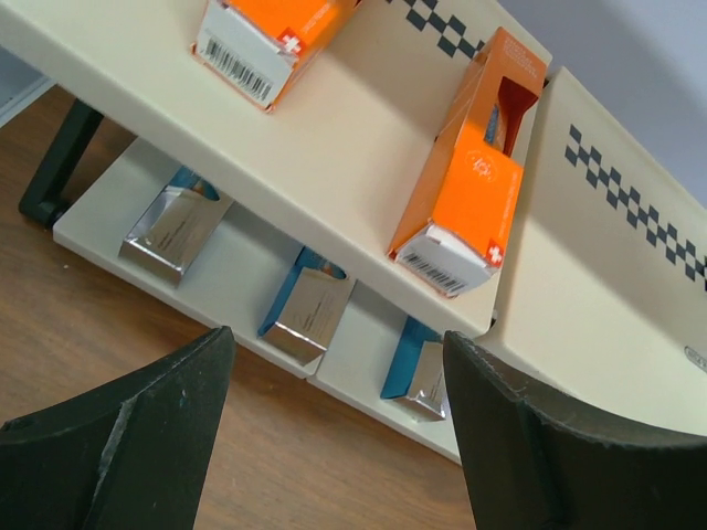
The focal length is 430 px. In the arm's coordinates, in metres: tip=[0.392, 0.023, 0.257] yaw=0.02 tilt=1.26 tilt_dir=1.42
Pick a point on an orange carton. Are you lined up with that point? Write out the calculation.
Orange carton: at (450, 240)
Spot straight below the gripper: (320, 346)
Offset right in the image ≈ 0.036 m
Offset up in the image ≈ 0.037 m
Image right, in the arm's axes = (cos(yaw), sin(yaw)) = (cos(0.02), sin(0.02)) = (1.000, 0.020)
Image up, in the arm's axes = (-sin(yaw), cos(yaw)) = (-0.020, 1.000)
Move = offset right × image right + offset up × image up = 0.036 × (1.000, 0.020) + 0.037 × (-0.020, 1.000) = (0.035, 0.038) m
Goal = tip + move = (0.392, 0.023) + (0.035, 0.038) = (0.427, 0.061) m
Length of the move = √(0.035² + 0.038²) = 0.052 m
Lined up (within 0.02 m)? 0.052 ≥ 0.02, so no
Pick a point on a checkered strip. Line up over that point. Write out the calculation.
Checkered strip: at (661, 234)
Spot straight below the gripper: (320, 346)
Offset right in the image ≈ 0.285 m
Offset up in the image ≈ 0.113 m
Image right, in the arm's axes = (cos(yaw), sin(yaw)) = (cos(0.02), sin(0.02)) = (1.000, 0.020)
Image up, in the arm's axes = (-sin(yaw), cos(yaw)) = (-0.020, 1.000)
Move = offset right × image right + offset up × image up = 0.285 × (1.000, 0.020) + 0.113 × (-0.020, 1.000) = (0.283, 0.119) m
Goal = tip + move = (0.392, 0.023) + (0.283, 0.119) = (0.675, 0.142) m
Length of the move = √(0.283² + 0.119²) = 0.307 m
Lined up already (within 0.02 m)? 0.307 ≥ 0.02, so no
